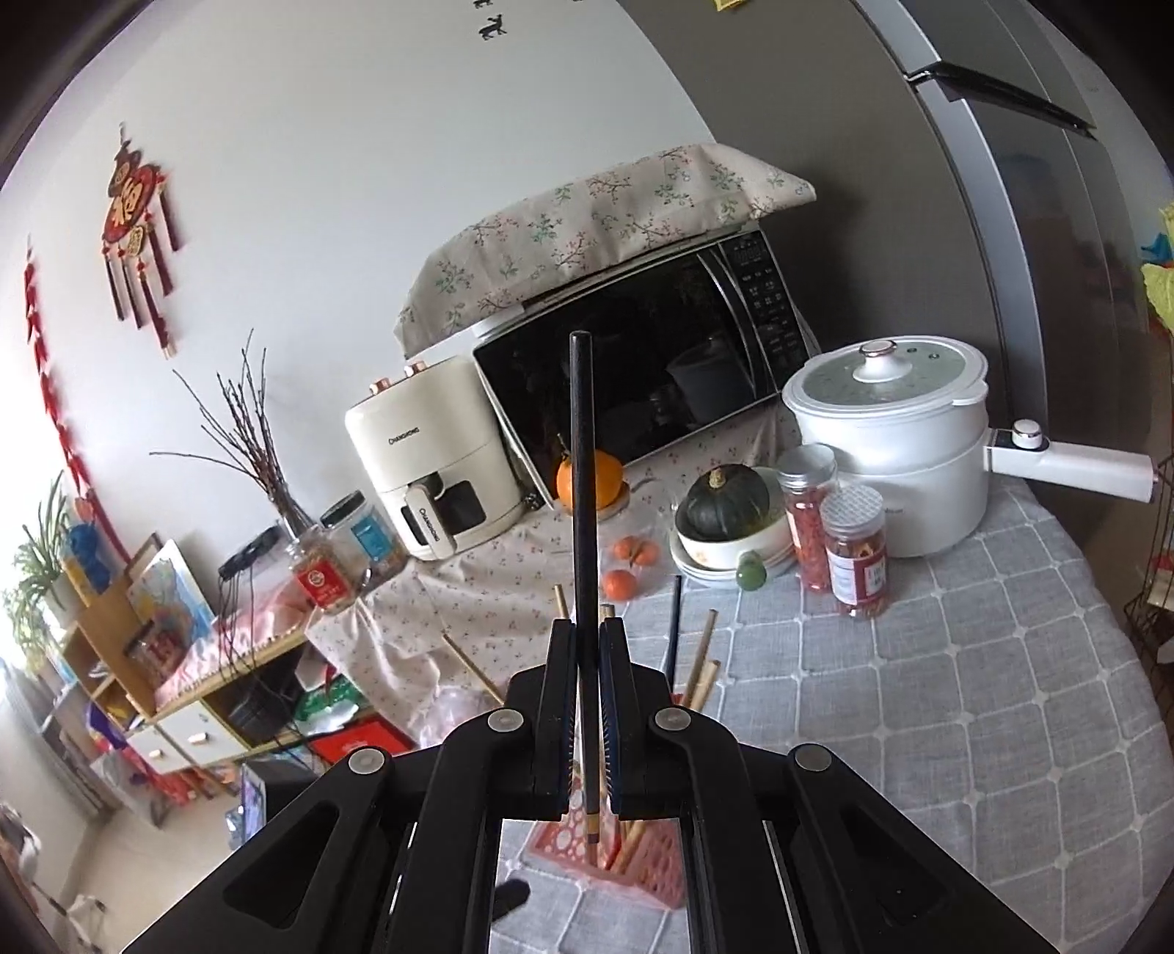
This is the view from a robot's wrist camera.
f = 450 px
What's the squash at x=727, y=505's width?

It measures about 9.9cm.

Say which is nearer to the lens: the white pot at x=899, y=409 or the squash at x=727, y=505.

That would be the white pot.

